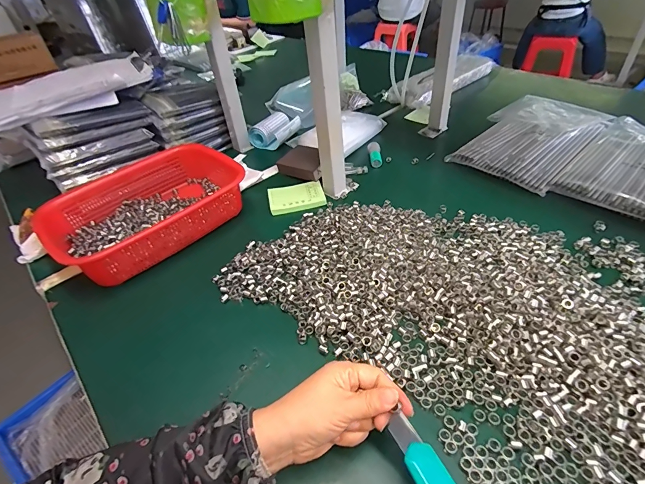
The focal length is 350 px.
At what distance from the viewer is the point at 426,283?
1.417 ft

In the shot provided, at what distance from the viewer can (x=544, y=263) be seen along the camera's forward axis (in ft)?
1.483

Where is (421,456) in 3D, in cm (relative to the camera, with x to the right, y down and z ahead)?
(7.4, 16.0, 26.4)

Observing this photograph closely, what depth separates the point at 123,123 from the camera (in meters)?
0.676

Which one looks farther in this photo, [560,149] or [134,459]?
[560,149]

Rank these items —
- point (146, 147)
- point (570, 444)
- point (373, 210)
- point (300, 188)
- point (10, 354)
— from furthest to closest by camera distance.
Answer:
point (10, 354) → point (146, 147) → point (300, 188) → point (373, 210) → point (570, 444)

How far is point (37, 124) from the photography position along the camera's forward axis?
602mm

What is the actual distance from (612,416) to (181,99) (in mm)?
818

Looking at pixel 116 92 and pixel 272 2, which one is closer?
pixel 272 2

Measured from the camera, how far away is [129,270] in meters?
0.507

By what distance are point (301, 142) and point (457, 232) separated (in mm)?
385

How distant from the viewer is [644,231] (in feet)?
1.633

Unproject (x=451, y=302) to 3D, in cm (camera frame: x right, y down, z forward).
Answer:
(15.1, 7.1, 41.3)

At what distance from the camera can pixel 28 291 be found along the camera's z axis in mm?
1671

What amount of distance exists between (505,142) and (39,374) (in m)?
1.847

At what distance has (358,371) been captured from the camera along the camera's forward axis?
308 mm

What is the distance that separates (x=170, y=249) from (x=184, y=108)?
0.332m

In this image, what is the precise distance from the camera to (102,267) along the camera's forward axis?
472mm

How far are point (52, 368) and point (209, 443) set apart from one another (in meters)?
1.630

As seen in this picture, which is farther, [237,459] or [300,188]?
[300,188]

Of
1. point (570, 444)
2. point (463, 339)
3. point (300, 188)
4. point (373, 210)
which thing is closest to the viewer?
point (570, 444)

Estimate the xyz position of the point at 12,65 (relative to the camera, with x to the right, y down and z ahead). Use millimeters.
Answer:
(-1012, -578, 1176)

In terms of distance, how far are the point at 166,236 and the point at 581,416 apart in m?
0.527
